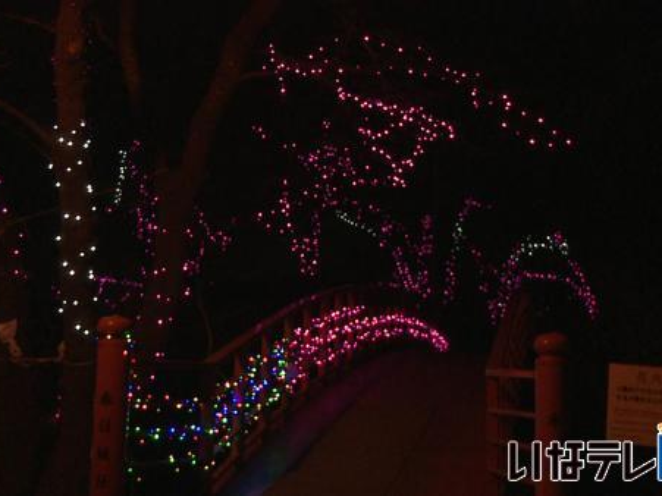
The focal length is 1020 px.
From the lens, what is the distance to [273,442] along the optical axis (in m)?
9.71

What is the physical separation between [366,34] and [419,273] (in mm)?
8561

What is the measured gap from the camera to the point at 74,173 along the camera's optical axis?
8555mm

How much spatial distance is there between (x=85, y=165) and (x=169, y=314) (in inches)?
62.8

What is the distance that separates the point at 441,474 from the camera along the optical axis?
8519mm

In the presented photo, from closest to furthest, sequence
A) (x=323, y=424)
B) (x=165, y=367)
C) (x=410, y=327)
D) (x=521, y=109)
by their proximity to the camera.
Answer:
(x=165, y=367)
(x=323, y=424)
(x=521, y=109)
(x=410, y=327)

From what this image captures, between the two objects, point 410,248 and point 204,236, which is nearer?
point 204,236

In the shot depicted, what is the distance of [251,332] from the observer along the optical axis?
9.47 meters

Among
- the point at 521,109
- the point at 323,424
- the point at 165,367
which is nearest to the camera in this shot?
the point at 165,367

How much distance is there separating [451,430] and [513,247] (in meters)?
9.42

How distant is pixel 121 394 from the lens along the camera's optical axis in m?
6.30

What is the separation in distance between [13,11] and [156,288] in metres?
3.63

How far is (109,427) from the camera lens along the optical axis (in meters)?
6.22

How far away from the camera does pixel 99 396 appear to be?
20.7 ft

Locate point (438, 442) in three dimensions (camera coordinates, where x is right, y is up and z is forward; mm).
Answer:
(974, -1768, 9334)

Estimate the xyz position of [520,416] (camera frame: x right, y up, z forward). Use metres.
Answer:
(1.44, -1.28, 7.85)

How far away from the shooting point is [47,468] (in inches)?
348

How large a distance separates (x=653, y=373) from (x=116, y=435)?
11.0 ft

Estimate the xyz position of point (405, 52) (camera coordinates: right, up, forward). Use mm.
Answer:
(783, 2051, 10736)

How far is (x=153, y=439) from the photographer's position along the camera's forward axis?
8.18 meters

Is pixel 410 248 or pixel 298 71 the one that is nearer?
pixel 298 71

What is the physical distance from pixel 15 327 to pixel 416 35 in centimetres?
566

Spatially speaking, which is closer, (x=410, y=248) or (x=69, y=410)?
(x=69, y=410)
